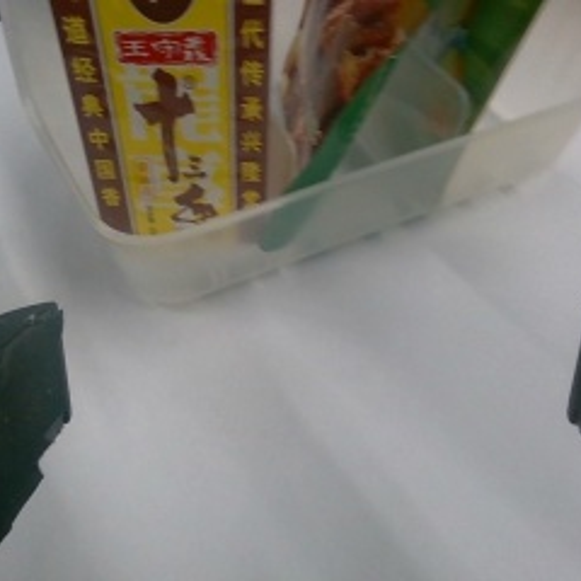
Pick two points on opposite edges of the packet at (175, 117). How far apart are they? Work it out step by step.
Actual span ≈ 5.7 cm
Edges: (78, 117), (267, 117)
Apparent span = 267 - 78 = 189 px
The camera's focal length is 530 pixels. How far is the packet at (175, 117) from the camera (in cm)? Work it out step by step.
Distance from the camera = focal length · actual span / apparent span = 530 · 5.7 / 189 = 16.0 cm
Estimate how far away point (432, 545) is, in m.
0.16
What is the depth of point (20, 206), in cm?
24.8
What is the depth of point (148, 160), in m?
0.17
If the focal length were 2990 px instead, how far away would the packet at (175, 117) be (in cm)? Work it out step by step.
Distance from the camera = focal length · actual span / apparent span = 2990 · 5.7 / 189 = 90.2 cm
